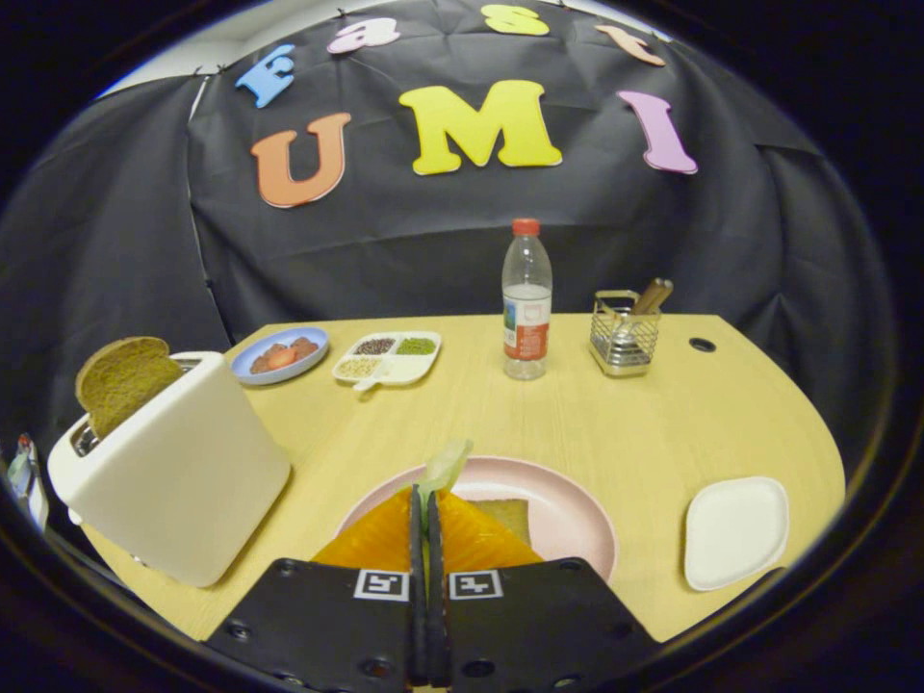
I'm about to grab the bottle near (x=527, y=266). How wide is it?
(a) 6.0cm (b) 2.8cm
a
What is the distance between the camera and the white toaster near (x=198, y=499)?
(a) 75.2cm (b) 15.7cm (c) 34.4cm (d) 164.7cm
b
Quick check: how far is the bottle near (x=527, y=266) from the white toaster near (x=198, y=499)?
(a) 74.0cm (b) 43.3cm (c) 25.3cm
b
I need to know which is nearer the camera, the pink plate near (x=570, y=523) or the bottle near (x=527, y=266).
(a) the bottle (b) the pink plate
b
